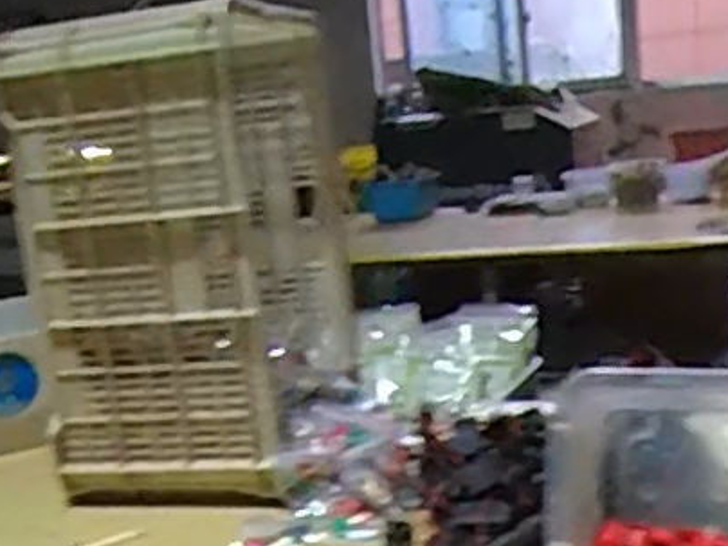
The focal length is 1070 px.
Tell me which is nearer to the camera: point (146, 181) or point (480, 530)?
point (480, 530)

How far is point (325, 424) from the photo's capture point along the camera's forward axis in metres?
1.116

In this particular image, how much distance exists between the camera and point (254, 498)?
1129 mm

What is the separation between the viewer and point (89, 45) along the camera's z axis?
1.069 metres

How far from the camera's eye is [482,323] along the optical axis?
1899 mm

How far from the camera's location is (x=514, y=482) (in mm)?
984

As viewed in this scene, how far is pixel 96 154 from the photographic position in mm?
1120

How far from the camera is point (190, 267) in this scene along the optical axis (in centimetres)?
111.4

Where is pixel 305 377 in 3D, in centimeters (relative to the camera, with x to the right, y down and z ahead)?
(-6.8, 12.1, 124.1)

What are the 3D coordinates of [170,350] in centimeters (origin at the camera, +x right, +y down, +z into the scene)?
(-20.4, 8.1, 112.2)

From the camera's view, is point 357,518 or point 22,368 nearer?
point 357,518

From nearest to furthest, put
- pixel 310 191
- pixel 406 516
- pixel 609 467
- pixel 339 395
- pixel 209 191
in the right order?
pixel 609 467 < pixel 406 516 < pixel 209 191 < pixel 339 395 < pixel 310 191

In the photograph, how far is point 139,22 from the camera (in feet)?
3.516

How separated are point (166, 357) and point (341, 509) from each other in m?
0.248

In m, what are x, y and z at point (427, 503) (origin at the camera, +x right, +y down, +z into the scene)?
(0.061, 0.219, 1.015)

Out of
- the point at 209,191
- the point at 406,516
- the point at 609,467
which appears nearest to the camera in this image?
the point at 609,467

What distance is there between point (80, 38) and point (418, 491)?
22.35 inches

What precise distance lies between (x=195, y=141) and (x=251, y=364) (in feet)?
0.771

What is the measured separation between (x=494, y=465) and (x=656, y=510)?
6.22 inches

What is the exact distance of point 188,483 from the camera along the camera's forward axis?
115.4 cm

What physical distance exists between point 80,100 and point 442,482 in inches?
20.06

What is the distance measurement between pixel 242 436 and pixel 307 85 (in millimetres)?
483

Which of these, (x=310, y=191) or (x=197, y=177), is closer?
(x=197, y=177)
